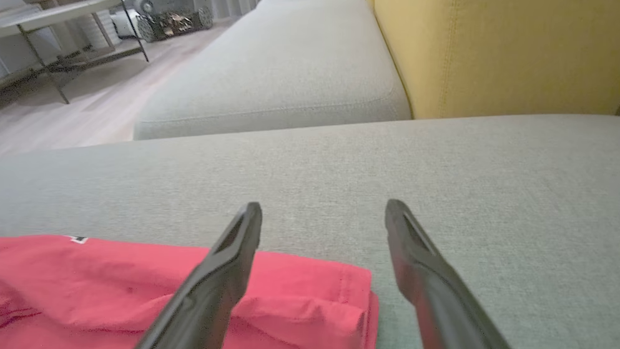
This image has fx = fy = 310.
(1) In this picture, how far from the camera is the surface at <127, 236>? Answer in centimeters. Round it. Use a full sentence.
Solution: The surface at <127, 236> is at a depth of 27 centimetres.
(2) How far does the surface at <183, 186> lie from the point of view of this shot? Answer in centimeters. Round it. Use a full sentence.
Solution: In camera coordinates, the surface at <183, 186> has a depth of 32 centimetres.
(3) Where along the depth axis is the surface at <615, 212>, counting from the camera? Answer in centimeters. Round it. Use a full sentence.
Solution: Seen from the camera, the surface at <615, 212> lies at a depth of 23 centimetres.
